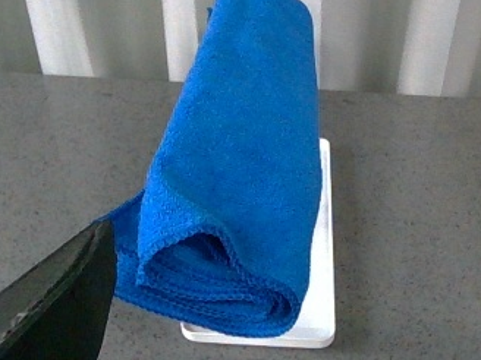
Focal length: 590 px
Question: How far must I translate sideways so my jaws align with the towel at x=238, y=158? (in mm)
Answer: Left 41 mm

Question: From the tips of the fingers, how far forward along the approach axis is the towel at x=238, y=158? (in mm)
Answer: 201 mm

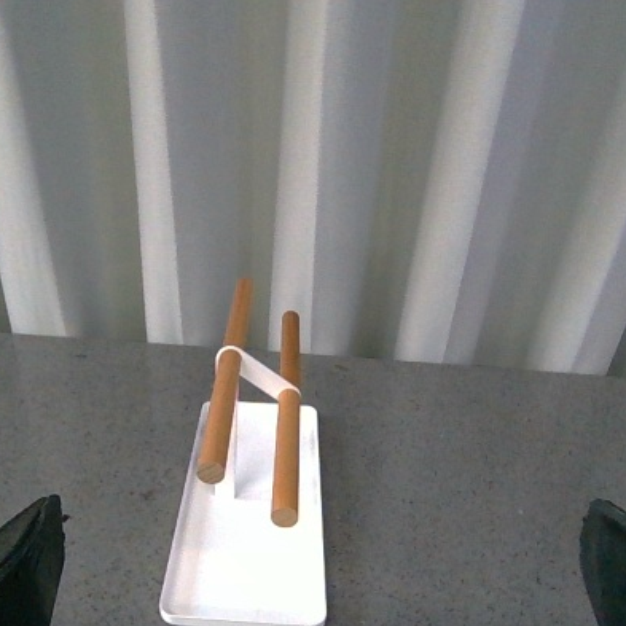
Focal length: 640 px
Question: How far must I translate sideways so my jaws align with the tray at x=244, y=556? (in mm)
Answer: Left 19 mm

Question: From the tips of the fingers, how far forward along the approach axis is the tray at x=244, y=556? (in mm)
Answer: 257 mm

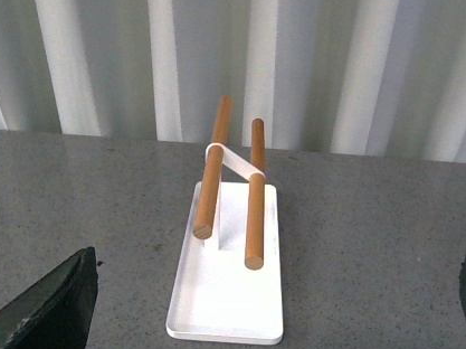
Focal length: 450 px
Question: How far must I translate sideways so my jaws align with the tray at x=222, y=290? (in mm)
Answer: Left 20 mm

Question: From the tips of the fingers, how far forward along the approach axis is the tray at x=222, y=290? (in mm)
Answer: 257 mm

